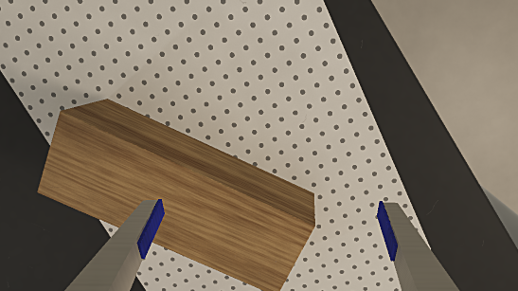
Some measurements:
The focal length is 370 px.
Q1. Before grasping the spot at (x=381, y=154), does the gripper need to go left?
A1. nope

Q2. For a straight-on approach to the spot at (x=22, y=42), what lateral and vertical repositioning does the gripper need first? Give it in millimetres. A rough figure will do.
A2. left: 183, up: 38

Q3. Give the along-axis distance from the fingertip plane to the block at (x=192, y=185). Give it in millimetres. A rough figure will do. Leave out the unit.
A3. 55

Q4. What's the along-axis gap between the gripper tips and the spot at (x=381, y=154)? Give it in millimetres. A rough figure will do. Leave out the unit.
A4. 103

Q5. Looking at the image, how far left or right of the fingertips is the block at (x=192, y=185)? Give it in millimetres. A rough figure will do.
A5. left: 51

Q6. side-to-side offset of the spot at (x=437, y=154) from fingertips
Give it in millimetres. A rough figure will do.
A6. right: 116

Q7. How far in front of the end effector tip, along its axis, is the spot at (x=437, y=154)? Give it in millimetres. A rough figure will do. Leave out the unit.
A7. 101

